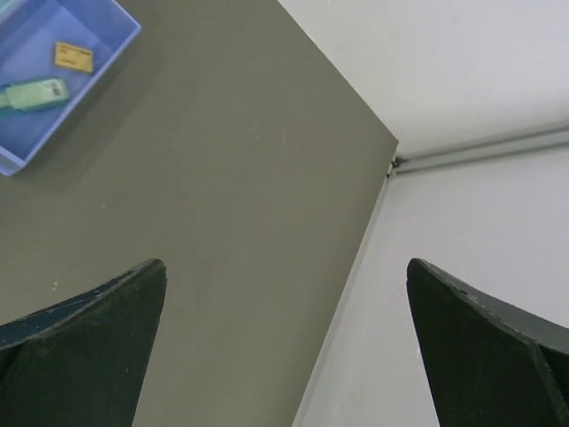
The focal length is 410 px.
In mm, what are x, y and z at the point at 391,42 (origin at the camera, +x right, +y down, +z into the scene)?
(149, -238, 556)

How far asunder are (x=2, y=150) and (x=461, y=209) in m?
0.570

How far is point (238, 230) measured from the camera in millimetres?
506

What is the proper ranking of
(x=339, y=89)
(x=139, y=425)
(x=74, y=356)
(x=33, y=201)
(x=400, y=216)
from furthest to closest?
(x=400, y=216), (x=339, y=89), (x=139, y=425), (x=33, y=201), (x=74, y=356)

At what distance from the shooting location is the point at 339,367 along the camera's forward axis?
23.35 inches

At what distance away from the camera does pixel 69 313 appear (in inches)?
3.65

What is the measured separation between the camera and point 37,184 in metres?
0.377

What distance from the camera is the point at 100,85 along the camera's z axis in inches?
16.37

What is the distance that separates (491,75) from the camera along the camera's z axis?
0.533m

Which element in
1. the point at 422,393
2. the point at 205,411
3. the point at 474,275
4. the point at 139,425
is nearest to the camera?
the point at 139,425

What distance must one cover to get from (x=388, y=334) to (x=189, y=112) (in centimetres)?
40.3

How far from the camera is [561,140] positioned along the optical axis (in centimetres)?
53.4

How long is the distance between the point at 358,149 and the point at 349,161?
1.19 inches

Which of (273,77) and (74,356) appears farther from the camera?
(273,77)

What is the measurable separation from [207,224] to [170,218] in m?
0.046

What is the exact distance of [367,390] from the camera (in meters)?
0.548

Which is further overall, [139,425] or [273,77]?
[273,77]

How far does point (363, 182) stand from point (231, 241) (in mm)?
262

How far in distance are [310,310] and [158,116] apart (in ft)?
1.066

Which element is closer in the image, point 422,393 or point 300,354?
point 422,393

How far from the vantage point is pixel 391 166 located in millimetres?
727

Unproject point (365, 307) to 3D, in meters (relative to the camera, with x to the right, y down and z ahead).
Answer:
(0.127, 0.147, 0.628)

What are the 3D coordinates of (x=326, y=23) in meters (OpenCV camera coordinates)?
(0.060, -0.272, 0.571)
